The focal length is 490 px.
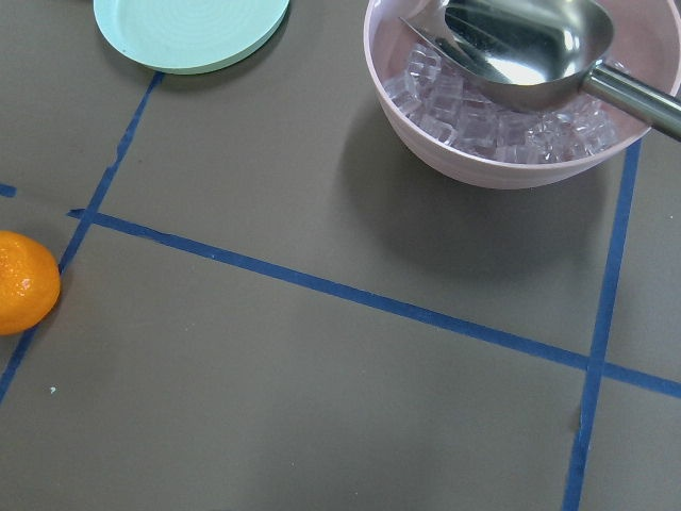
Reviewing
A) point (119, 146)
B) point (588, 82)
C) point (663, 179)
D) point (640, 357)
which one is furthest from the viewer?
point (119, 146)

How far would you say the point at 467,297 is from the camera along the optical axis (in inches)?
14.09

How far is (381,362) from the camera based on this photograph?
0.349 metres

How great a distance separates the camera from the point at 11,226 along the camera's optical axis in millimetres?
403

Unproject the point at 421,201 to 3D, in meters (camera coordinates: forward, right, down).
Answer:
(0.383, 0.062, -0.041)

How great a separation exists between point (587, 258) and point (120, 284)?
35.2cm

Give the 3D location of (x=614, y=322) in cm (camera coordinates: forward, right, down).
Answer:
(34.5, 19.2, 4.8)

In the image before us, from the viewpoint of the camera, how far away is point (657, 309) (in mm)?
346

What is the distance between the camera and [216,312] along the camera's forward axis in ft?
1.210

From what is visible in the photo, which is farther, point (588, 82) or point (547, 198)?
point (547, 198)

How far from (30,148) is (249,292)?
0.786 feet

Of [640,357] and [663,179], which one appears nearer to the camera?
[640,357]

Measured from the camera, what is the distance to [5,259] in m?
0.343

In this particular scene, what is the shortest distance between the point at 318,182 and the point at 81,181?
0.656ft

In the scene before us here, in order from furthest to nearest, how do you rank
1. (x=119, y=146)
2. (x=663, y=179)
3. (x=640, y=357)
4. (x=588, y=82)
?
1. (x=119, y=146)
2. (x=663, y=179)
3. (x=640, y=357)
4. (x=588, y=82)

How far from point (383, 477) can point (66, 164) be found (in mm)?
356

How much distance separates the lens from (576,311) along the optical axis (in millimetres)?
349

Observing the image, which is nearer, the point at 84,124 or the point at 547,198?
the point at 547,198

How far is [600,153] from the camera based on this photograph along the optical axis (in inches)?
11.17

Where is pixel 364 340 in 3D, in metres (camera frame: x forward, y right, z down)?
(0.354, 0.016, 0.062)

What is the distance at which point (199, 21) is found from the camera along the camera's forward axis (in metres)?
0.449

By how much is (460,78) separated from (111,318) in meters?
0.316

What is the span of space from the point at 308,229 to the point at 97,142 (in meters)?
0.202
